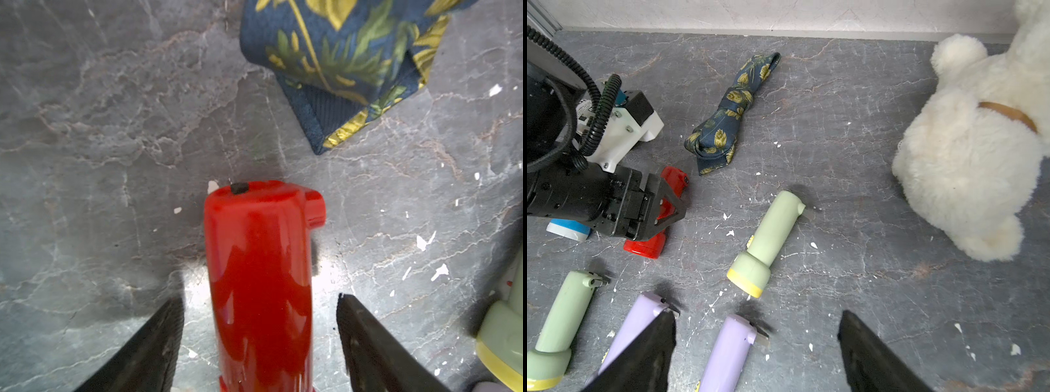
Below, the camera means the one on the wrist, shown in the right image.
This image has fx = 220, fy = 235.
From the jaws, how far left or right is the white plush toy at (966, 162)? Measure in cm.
right 17.1 cm
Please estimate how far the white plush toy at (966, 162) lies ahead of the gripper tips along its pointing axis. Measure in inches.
4.5 in
